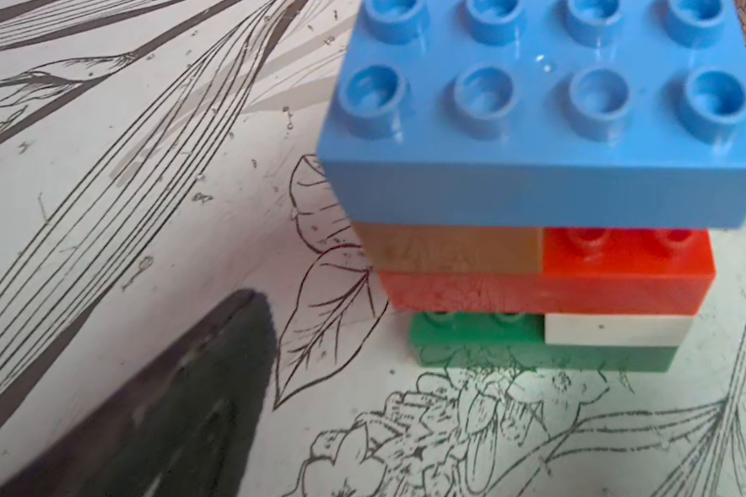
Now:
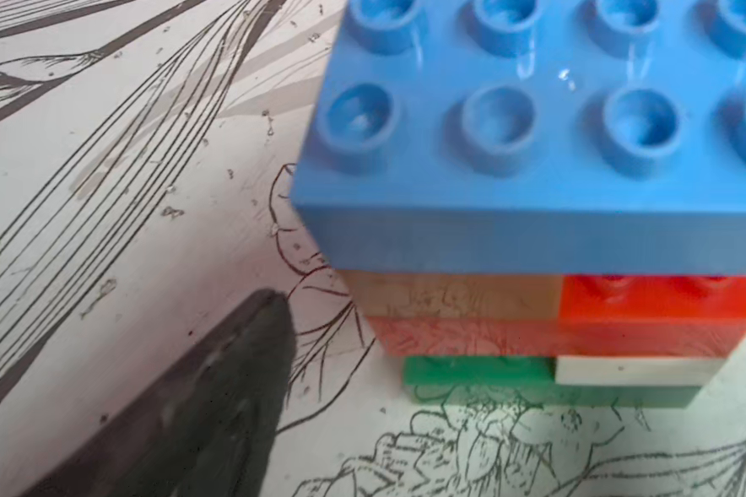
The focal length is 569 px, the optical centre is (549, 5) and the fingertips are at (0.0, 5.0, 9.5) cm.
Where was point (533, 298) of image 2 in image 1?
[519, 249]
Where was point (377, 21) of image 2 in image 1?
[387, 16]
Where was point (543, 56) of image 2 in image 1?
[525, 45]
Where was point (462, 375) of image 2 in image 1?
[463, 336]
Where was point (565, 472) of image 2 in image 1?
[555, 427]
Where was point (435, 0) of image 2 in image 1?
out of view
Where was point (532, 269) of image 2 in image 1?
[516, 222]
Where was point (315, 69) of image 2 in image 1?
[330, 68]
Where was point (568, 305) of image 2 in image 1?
[550, 261]
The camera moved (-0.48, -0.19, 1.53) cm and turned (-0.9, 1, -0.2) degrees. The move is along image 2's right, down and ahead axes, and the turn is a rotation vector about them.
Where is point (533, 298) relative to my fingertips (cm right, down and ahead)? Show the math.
In image 1: (519, 249)
Lens distortion: small
Without the rotation = (519, 249) rotated by (0.9, -1, 0.2) degrees = (508, 239)
Shift in y = 239 - 298 = -59 px
Pixels from centre = 239 - 5 = 234 px
Depth = (focal length * move down - pixels from centre * move ahead) / shift = (569 * (-0.19) - 234 * 1.53) / (-59) = (-108.11 - 358.02) / (-59) = -466.13 / (-59) = 7.9 cm
Right of the camera: about -0.2 cm
Down from the camera: about 3.8 cm
Offset = (right, down, depth) - fingertips = (-0.2, 3.8, 7.9) - (0.0, 5.0, 9.5) = (-0.2, -1.2, -1.6) cm
Between the fingers? no
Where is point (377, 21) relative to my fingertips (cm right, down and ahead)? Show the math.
In image 1: (387, 16)
Lens distortion: small
Without the rotation = (387, 16) rotated by (0.9, -1, 0.2) degrees = (376, 7)
Shift in y = 7 - 21 = -14 px
Pixels from centre = 7 - 5 = 2 px
Depth = (focal length * move down - pixels from centre * move ahead) / shift = (569 * (-0.19) - 2 * 1.53) / (-14) = (-108.11 - 3.06) / (-14) = -111.17 / (-14) = 7.9 cm
Right of the camera = (x - centre x) * depth / focal length = (377 - 549) * 7.9 / 569 = -2.4 cm
Down from the camera = (y - centre y) * depth / focal length = (21 - 5) * 7.9 / 569 = 0.2 cm
Offset = (right, down, depth) - fingertips = (-2.4, 0.2, 7.9) - (0.0, 5.0, 9.5) = (-2.4, -4.8, -1.6) cm
Between the fingers? no
